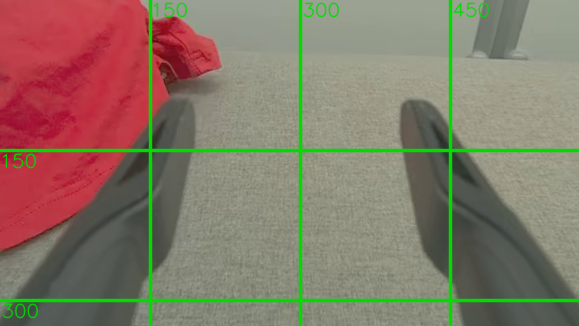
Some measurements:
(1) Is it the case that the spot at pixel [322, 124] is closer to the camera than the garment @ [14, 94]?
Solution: Nope.
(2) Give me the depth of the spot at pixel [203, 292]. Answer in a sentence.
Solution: The range from the camera to the spot at pixel [203, 292] is 25.0 cm.
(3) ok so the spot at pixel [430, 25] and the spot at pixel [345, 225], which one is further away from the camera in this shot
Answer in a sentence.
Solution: Comparing the spot at pixel [430, 25] with the spot at pixel [345, 225], the object at greater depth is the spot at pixel [430, 25].
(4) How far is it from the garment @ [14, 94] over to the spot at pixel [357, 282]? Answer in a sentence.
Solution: Taking depth into account, the garment @ [14, 94] and the spot at pixel [357, 282] are 21.0 cm apart.
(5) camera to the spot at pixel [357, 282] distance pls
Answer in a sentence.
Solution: Seen from the camera, the spot at pixel [357, 282] lies at a depth of 25.9 cm.
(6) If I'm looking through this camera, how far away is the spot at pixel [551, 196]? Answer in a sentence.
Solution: As far as I can tell, the spot at pixel [551, 196] is 30.9 cm from the camera.
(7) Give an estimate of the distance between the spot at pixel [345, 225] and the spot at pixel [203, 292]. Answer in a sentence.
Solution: A straight line from the spot at pixel [345, 225] to the spot at pixel [203, 292] would be 8.3 cm long.
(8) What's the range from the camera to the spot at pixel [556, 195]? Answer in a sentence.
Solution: The image puts the spot at pixel [556, 195] at a depth of 31.1 cm.
